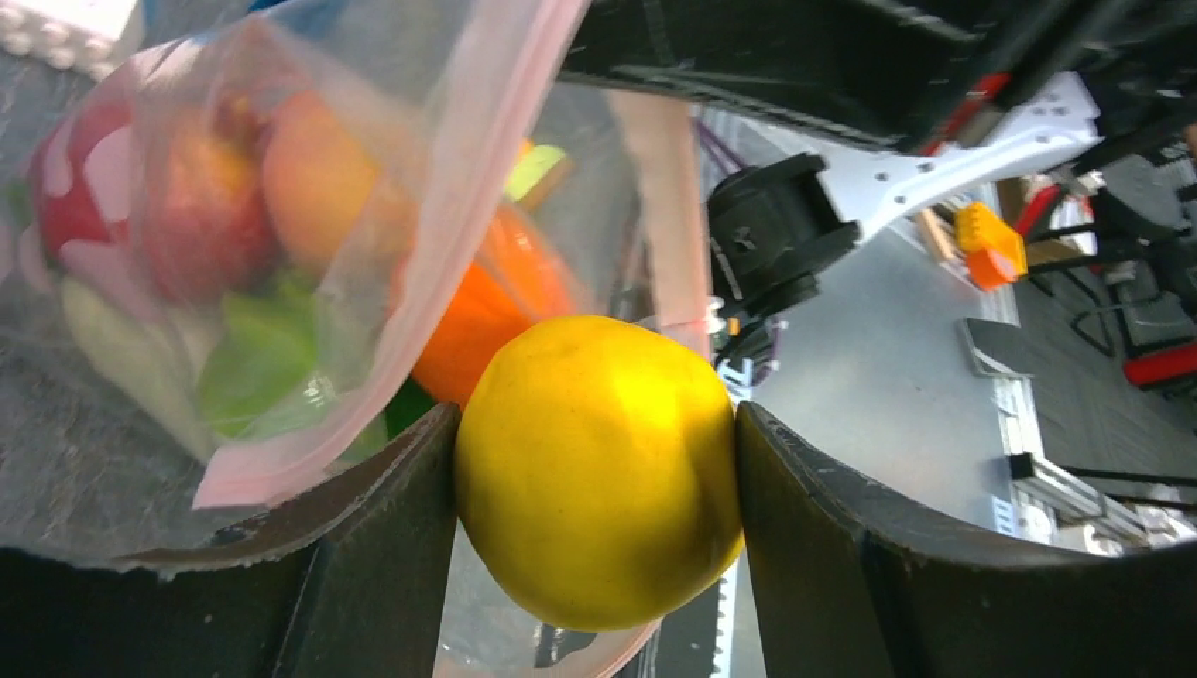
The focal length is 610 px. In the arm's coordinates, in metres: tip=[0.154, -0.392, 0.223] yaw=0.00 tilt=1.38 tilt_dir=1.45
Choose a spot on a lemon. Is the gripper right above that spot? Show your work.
Lemon: pixel (596, 445)
Going straight down, the gripper lands at: (600, 417)
Gap right in the picture ≈ -0.014 m
Gap up in the picture ≈ -0.015 m
Picture right, in the arm's axes = (cos(yaw), sin(yaw)) = (cos(0.00), sin(0.00)) = (1.000, 0.000)
Picture up, in the arm's axes = (-sin(yaw), cos(yaw)) = (0.000, 1.000)
Move = gap right × picture right + gap up × picture up = -0.014 × (1.000, 0.000) + (-0.015) × (0.000, 1.000) = (-0.014, -0.015) m
Goal = tip + move = (0.154, -0.392) + (-0.014, -0.015) = (0.140, -0.407) m
Distance to move = √((-0.014)² + (-0.015)²) = 0.021 m
Lined up (within 0.02 m)? 0.021 ≥ 0.02, so no
